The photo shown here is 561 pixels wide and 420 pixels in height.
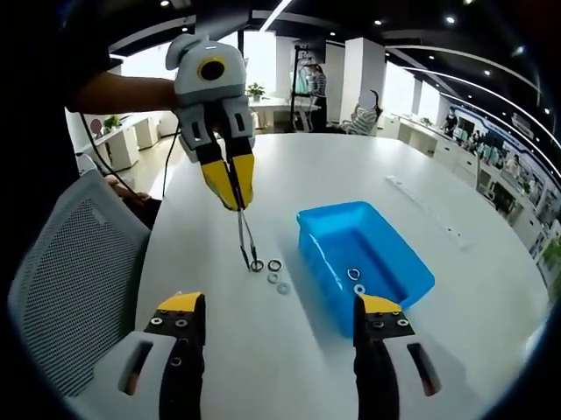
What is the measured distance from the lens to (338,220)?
270mm

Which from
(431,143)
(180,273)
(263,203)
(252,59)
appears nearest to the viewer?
(180,273)

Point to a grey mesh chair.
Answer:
(71,280)

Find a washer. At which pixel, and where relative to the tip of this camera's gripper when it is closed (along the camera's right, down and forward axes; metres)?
(256, 265), offset (-0.037, 0.005, 0.108)

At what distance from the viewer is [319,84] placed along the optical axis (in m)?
1.870

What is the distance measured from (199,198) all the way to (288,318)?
287 millimetres

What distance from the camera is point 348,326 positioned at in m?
0.150

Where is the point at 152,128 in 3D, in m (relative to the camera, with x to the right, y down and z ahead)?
(-2.824, -1.892, 3.024)

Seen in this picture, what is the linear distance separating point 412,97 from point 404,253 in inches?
232.08

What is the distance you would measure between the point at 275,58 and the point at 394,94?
10.340ft

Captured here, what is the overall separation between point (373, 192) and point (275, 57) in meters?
4.175

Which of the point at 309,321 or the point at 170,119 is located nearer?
the point at 309,321

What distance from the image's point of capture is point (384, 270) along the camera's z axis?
0.222m

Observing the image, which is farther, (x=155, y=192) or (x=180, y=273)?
(x=155, y=192)

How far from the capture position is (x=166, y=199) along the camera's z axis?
1.143ft

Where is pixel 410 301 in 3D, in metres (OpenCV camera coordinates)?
(0.129, 0.088, 0.137)

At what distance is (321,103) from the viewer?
2.127 metres

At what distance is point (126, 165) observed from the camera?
232.8 centimetres

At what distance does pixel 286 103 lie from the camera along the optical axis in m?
2.098
